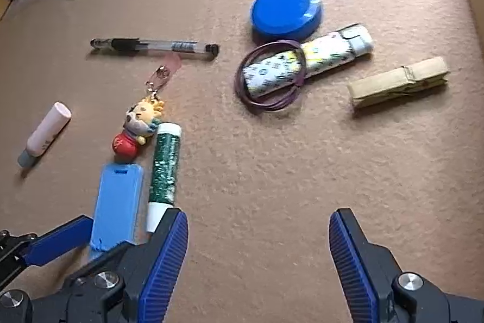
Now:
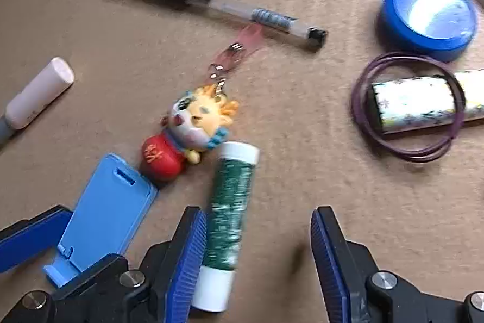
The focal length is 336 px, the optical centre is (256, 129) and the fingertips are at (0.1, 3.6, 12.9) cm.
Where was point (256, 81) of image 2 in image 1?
[178, 87]
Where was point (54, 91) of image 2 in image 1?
[59, 125]
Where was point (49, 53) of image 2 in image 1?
[52, 101]
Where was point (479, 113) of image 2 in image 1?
[323, 66]
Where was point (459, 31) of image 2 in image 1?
[302, 15]
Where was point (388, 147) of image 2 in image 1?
[257, 105]
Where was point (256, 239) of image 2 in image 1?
[183, 183]
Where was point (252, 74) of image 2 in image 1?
[176, 84]
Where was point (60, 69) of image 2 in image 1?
[60, 109]
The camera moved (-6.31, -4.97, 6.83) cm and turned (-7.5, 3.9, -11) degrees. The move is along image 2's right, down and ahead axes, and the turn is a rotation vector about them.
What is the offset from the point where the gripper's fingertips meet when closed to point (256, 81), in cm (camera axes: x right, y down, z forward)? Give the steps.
Match in image 1: (178, 87)
Lens distortion: small
Corrected for the turn = (178, 87) rotated by (7.5, -3.9, 11) degrees = (165, 23)
Disparity in x = 165 - 256 = -91 px
Pixels from centre = 165 - 256 = -91 px
Depth = (focal length * move right - pixels from centre * move ahead) / disparity = (336 * (-6.31) - (-91) * 6.83) / (-91) = (-2120.16 - (-621.53)) / (-91) = -1498.63 / (-91) = 16.5 cm
Right of the camera = (x - centre x) * depth / focal length = (256 - 256) * 16.5 / 336 = 0.0 cm
Down from the camera = (y - centre y) * depth / focal length = (81 - 129) * 16.5 / 336 = -2.4 cm
From the fingertips = (right, down, depth) - fingertips = (0.0, -2.4, 16.5) - (0.1, 3.6, 12.9) = (-0.1, -6.0, 3.6) cm
Would the fingertips close on that exact spot? no
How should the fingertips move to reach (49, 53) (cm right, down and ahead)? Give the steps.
Match in image 1: (52, 101)
Lens distortion: large, but it has little effect on this depth
Corrected for the turn = (52, 101) rotated by (7.5, -3.9, 11) degrees = (27, 10)
Disparity in y = 10 - 53 = -43 px
Pixels from centre = 10 - 129 = -119 px
Depth = (focal length * move down - pixels from centre * move ahead) / disparity = (336 * (-4.97) - (-119) * 6.83) / (-43) = (-1669.92 - (-812.77)) / (-43) = -857.15 / (-43) = 19.9 cm
Right of the camera: about -14.5 cm
Down from the camera: about -5.3 cm
From the fingertips = (right, down, depth) - fingertips = (-14.5, -5.3, 19.9) - (0.1, 3.6, 12.9) = (-14.6, -8.9, 7.0) cm
Would the fingertips close on that exact spot? no
